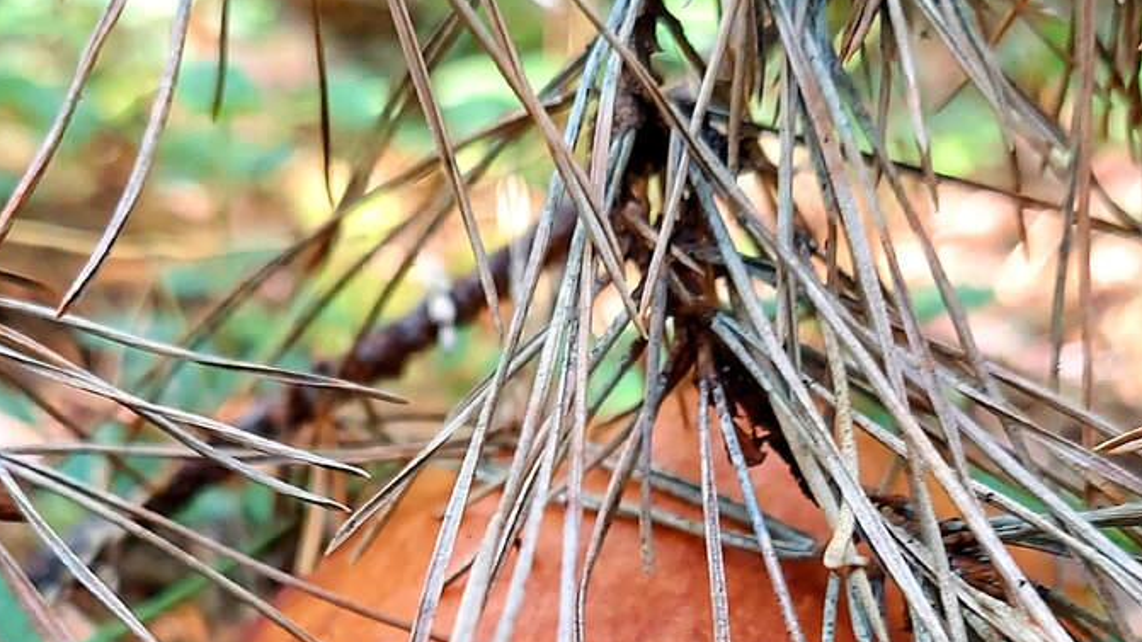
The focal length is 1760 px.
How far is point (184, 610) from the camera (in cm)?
27.7
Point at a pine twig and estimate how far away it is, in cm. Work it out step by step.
Location: (356, 365)
Endpoints: (145, 508), (574, 222)
Size in pixels = √((574 - 145)² + (508 - 222)²) = 516 px
Physical size ≈ 6.9 cm
Depth = focal length · physical size / size in pixels = 1760 · 6.9 / 516 = 23.5 cm
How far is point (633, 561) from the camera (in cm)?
17.6
